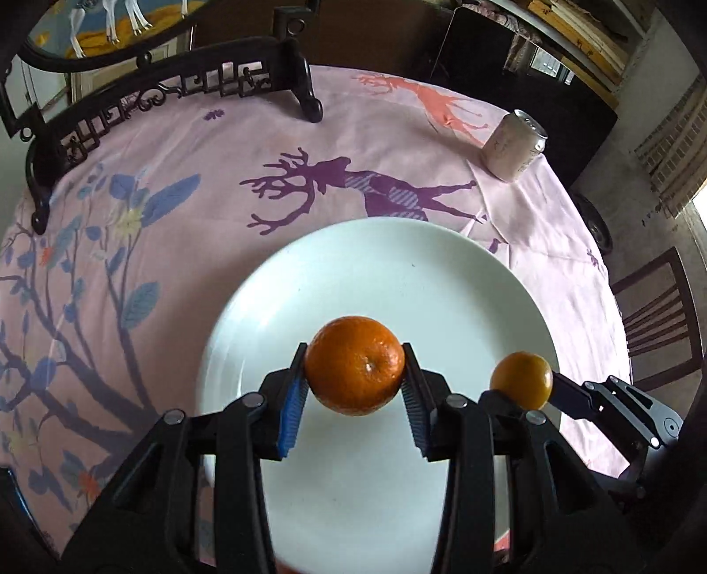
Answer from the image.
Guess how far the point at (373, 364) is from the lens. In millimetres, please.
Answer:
94 millimetres
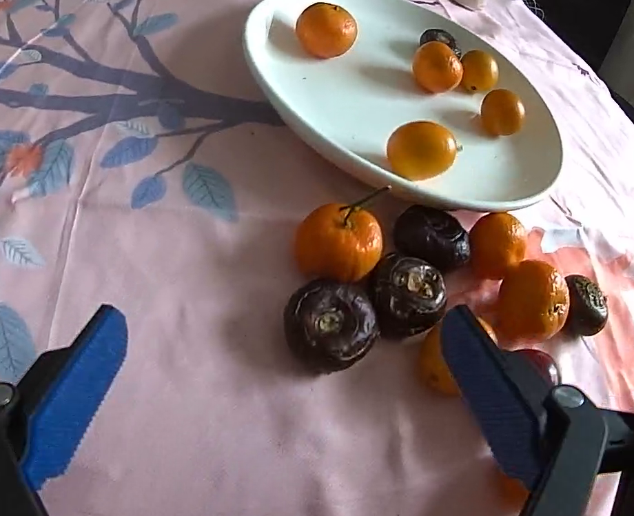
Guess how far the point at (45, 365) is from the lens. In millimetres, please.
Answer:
81 millimetres
